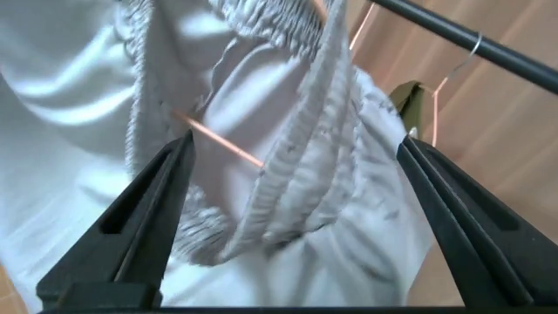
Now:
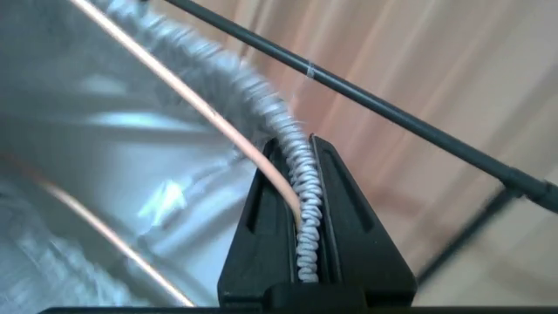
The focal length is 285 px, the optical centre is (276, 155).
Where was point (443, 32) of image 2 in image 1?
out of view
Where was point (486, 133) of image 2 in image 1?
out of view
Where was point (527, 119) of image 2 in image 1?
out of view
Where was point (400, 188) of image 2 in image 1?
[543, 202]
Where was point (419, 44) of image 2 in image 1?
out of view
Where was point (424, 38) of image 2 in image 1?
out of view
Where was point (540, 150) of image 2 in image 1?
out of view
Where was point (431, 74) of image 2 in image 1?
out of view
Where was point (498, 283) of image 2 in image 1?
out of view
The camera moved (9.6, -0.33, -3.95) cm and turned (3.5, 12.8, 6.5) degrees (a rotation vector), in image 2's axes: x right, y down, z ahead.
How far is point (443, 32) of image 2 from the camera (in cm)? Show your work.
In image 1: out of view, so can't triangulate
Estimated depth: about 52.8 cm
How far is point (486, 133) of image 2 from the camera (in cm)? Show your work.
In image 1: out of view, so can't triangulate
Estimated depth: about 56.6 cm
